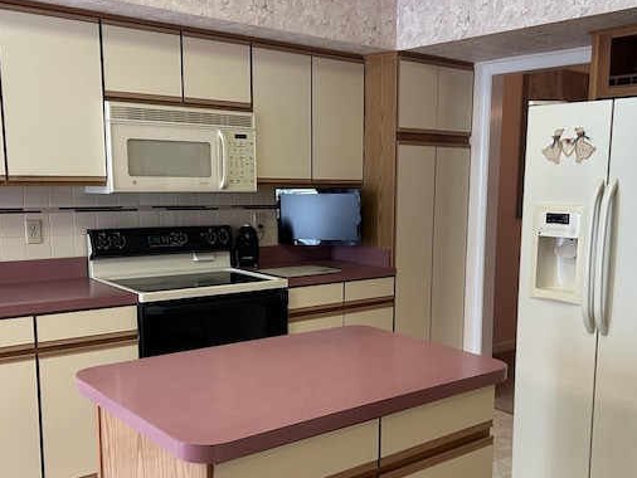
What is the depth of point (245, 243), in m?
3.85
